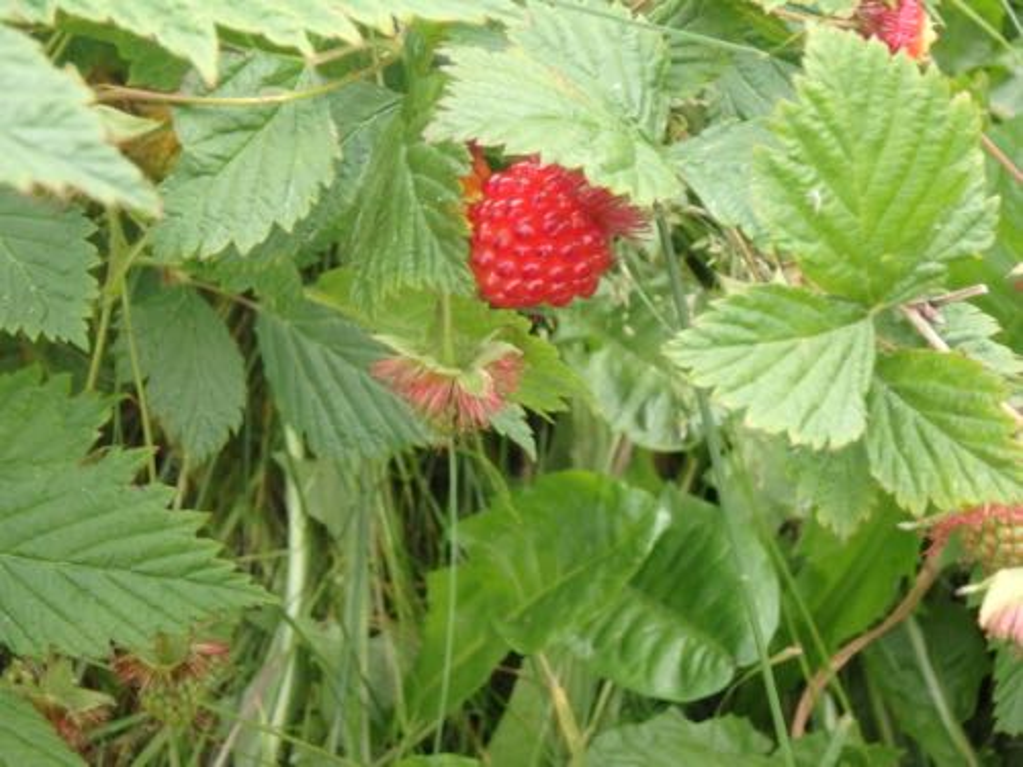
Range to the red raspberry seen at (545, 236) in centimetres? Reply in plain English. Measured from the camera, the red raspberry seen at (545, 236) is 32.8 centimeters away.
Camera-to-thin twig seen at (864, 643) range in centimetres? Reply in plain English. The thin twig seen at (864, 643) has a depth from the camera of 42.1 centimeters.
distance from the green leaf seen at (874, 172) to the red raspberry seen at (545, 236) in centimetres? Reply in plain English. Going straight from the green leaf seen at (874, 172) to the red raspberry seen at (545, 236) covers 4.3 centimeters.
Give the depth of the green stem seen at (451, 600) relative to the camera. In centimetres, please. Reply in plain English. Seen from the camera, the green stem seen at (451, 600) lies at a depth of 40.4 centimeters.
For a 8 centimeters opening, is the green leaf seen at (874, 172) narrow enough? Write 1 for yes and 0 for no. 1
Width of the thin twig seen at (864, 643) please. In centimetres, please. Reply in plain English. To grasp the thin twig seen at (864, 643), the gripper must open about 0.2 centimeters.
